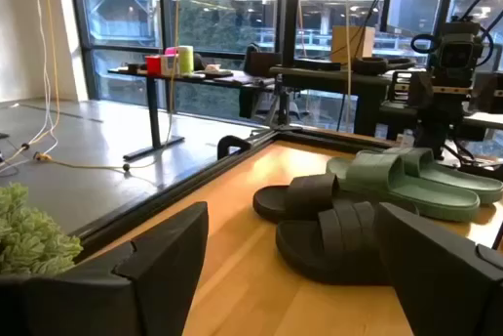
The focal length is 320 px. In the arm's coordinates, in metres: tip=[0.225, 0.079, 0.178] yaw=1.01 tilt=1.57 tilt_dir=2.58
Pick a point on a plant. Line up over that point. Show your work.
Plant: pixel (10, 239)
Spot straight below the gripper: below the picture
Error right in the picture ≈ -0.182 m
Error up in the picture ≈ 0.087 m
Picture right, in the arm's axes = (cos(yaw), sin(yaw)) = (cos(1.01), sin(1.01)) = (0.532, 0.847)
Picture up, in the arm's axes = (-sin(yaw), cos(yaw)) = (-0.847, 0.532)
Move = error right × picture right + error up × picture up = -0.182 × (0.532, 0.847) + 0.087 × (-0.847, 0.532) = (-0.171, -0.108) m
Goal = tip + move = (0.225, 0.079) + (-0.171, -0.108) = (0.054, -0.029) m
Length of the move = √((-0.171)² + (-0.108)²) = 0.202 m
Lined up before moving (within 0.02 m)? 0.202 ≥ 0.02, so no
